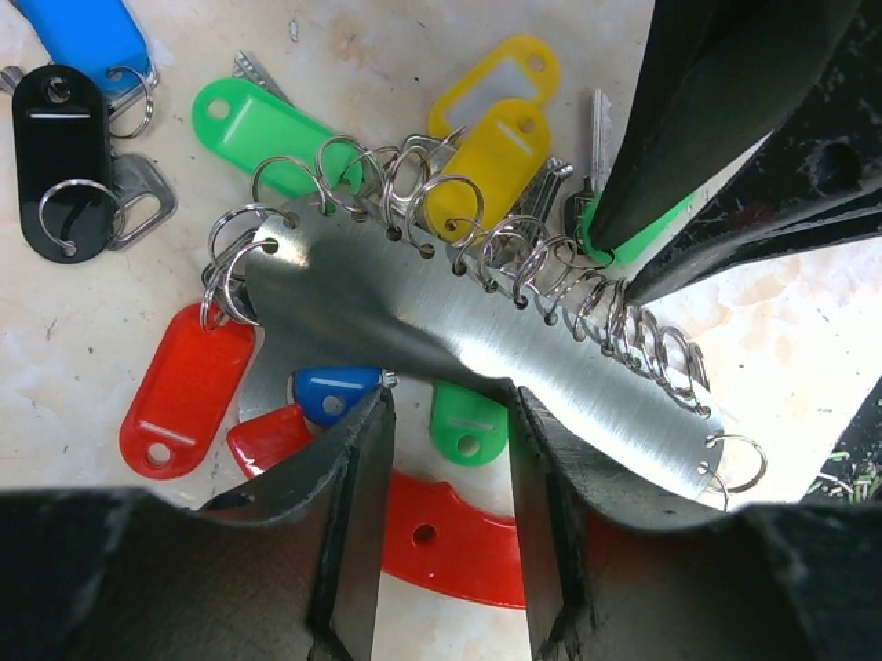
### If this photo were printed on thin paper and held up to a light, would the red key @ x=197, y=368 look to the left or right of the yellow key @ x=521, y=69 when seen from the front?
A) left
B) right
A

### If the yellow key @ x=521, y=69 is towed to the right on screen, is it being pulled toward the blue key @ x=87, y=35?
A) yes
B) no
B

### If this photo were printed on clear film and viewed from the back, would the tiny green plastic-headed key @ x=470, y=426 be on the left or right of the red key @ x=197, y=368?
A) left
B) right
A

